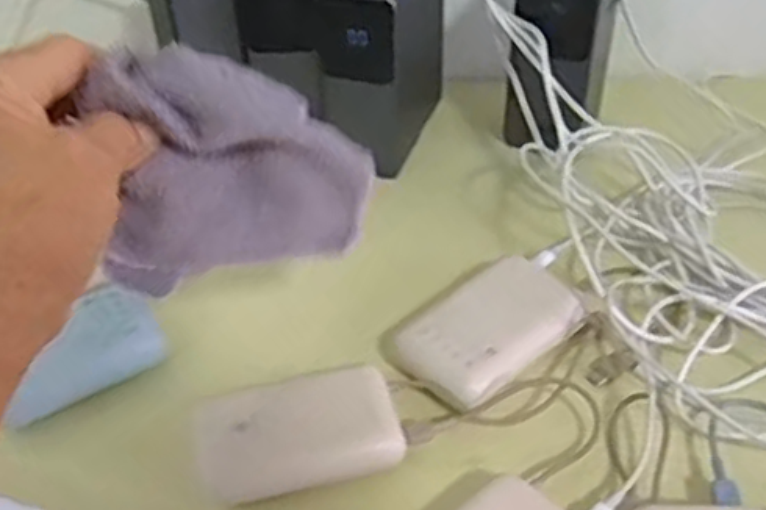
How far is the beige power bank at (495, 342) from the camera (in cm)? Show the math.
Edges: (413, 379), (555, 275)
True size ≈ 9.9 cm
Size in pixels = √((555 − 413)² + (379 − 275)²) = 176 px
Focal length ≈ 880 px
Depth = focal length × true size ÷ size in pixels = 880 × 9.9 ÷ 176 = 49.5 cm
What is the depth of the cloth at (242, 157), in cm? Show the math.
Edges: (74, 91), (354, 241)
True size ≈ 13.4 cm
Size in pixels = √((354 − 74)² + (241 − 91)²) = 318 px
Depth = focal length × true size ÷ size in pixels = 880 × 13.4 ÷ 318 = 37.1 cm
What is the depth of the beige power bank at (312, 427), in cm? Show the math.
Edges: (195, 459), (396, 412)
True size ≈ 10.5 cm
Size in pixels = √((396 − 195)² + (459 − 412)²) = 206 px
Depth = focal length × true size ÷ size in pixels = 880 × 10.5 ÷ 206 = 44.9 cm
